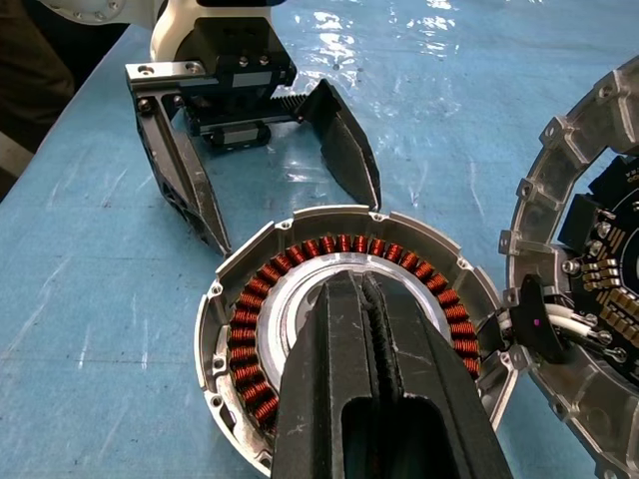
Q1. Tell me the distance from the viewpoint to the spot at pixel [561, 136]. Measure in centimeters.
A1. About 10.6 centimeters.

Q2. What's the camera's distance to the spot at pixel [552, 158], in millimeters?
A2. About 109 millimeters.

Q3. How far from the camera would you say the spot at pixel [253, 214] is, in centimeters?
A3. About 19.7 centimeters.

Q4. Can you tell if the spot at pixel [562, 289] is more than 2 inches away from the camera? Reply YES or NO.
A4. YES.

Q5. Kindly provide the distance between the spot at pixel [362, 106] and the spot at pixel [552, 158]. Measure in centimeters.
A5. About 17.5 centimeters.

